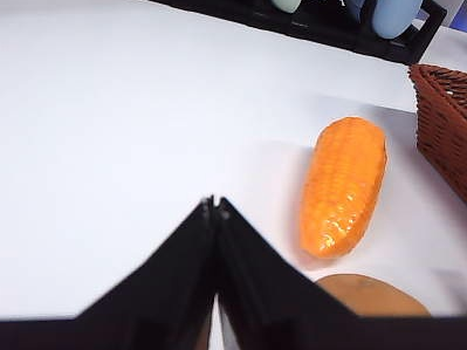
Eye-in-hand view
Suppose the picture is rotated 360 degrees. Which side of the gripper would the potato located at (371,297) then be on, right or left?
=> Right
In top-left-origin pixel coordinates, is the y of the potato located at (371,297) minus the y of the corn located at (343,184) negative or positive?
=> Positive
If this photo were mirrored horizontally, on which side of the corn located at (343,184) would the gripper appear, right or left?
=> Right
